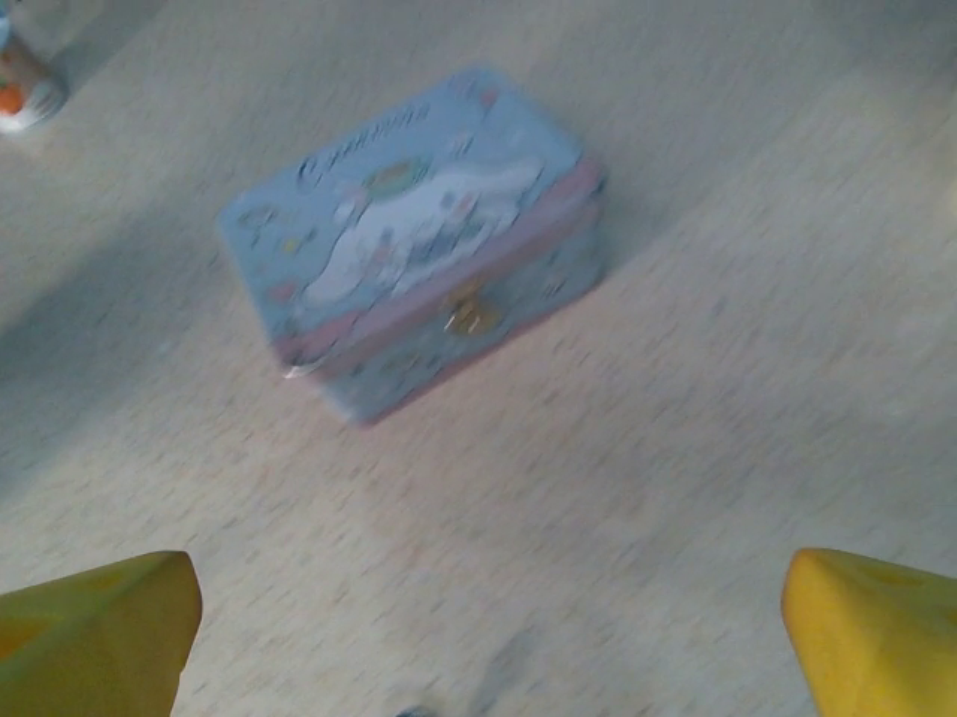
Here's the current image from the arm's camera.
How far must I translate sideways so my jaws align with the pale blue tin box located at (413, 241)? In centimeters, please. 3.4 cm left or so.
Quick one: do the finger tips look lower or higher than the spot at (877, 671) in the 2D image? The finger tips are higher in the 2D image.
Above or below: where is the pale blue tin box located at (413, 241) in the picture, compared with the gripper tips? In the picture, the pale blue tin box located at (413, 241) is above the gripper tips.
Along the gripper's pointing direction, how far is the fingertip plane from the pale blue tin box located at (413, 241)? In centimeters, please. The pale blue tin box located at (413, 241): 20.4 cm.
